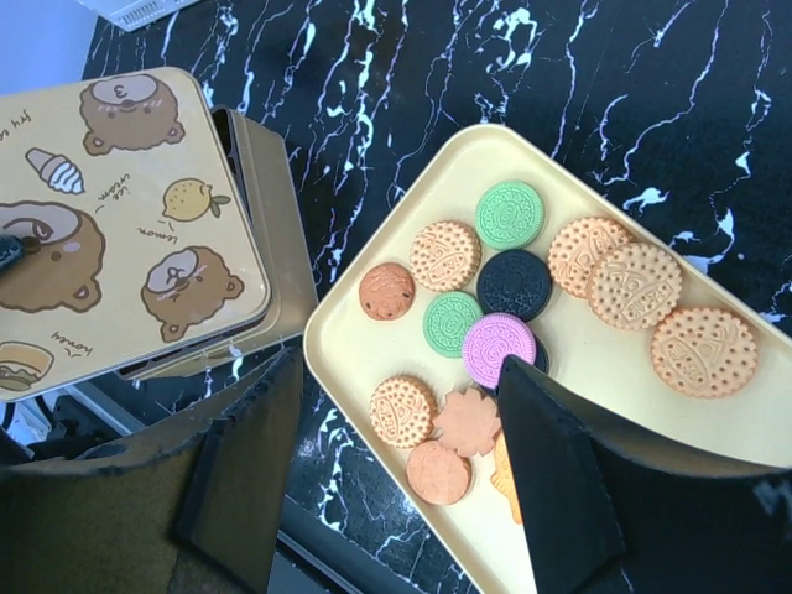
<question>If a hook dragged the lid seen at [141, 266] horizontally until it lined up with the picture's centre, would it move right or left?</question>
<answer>Right.</answer>
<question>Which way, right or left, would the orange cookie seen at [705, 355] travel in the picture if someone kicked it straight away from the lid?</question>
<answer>Right.</answer>
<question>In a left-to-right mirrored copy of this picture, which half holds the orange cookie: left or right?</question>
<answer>Left.</answer>
